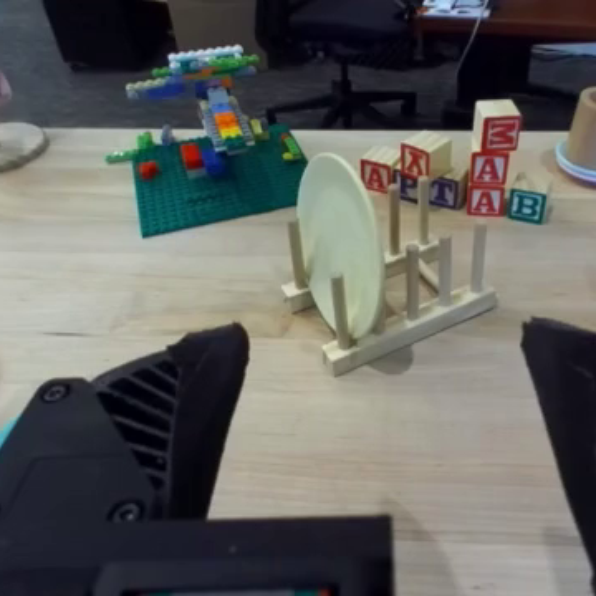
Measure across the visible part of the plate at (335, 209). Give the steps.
Physical size ≈ 11.1 cm
Edge pixels: (326, 155), (357, 338)
Size in pixels = √((357 - 326)² + (338 - 155)²) = 186 px
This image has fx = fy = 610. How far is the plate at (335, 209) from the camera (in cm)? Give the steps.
Distance = focal length × physical size / size in pixels = 610 × 11.1 / 186 = 36.4 cm
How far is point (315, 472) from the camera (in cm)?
32.6
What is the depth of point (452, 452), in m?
0.334
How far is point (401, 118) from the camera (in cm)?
249.5
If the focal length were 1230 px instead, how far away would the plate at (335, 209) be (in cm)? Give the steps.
Distance = focal length × physical size / size in pixels = 1230 × 11.1 / 186 = 73.4 cm
